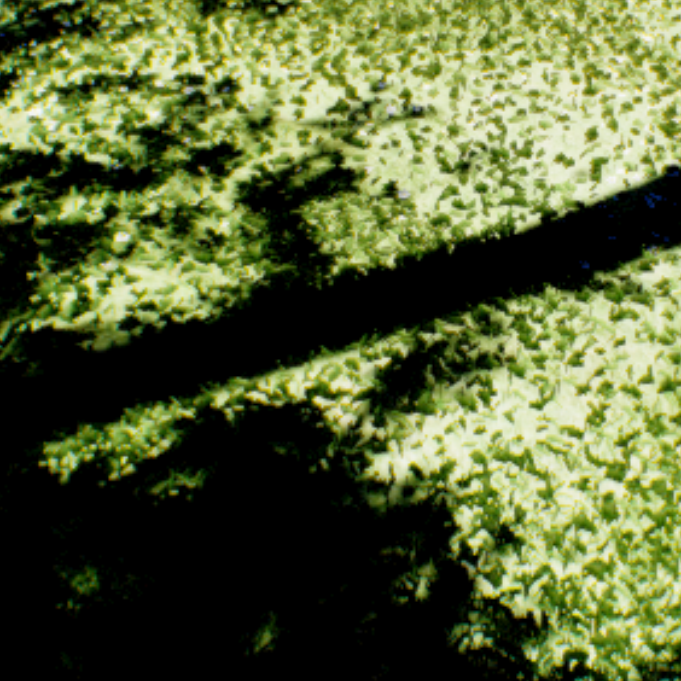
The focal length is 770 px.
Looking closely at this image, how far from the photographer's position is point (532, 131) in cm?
645

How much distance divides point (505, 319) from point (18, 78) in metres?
4.96

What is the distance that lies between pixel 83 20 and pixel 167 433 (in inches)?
207

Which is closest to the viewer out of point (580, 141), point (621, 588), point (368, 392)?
point (621, 588)

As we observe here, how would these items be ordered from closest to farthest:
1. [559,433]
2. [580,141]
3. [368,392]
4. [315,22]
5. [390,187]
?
[559,433]
[368,392]
[390,187]
[580,141]
[315,22]

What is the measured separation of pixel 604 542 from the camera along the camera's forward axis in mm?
3993

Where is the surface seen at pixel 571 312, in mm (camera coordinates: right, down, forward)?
(1514, -172, 4967)

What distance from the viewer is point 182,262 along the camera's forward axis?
18.0 feet

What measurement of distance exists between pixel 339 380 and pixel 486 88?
365cm

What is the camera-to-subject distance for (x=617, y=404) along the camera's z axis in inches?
180

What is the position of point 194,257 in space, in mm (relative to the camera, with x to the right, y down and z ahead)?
(-933, -583, 5433)

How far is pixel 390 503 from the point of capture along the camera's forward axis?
4.24 meters

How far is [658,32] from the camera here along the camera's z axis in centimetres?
763

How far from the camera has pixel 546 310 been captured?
196 inches

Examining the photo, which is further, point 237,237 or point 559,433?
point 237,237

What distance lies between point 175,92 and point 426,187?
2.53m

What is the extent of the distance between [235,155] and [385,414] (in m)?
2.73

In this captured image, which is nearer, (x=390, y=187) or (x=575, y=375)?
(x=575, y=375)

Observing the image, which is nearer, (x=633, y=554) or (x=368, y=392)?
(x=633, y=554)

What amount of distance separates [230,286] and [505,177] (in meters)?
2.32

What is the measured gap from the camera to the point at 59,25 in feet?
25.9

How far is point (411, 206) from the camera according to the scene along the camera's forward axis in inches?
226

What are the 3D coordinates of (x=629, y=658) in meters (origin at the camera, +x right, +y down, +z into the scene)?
(1.34, 1.44, 3.65)
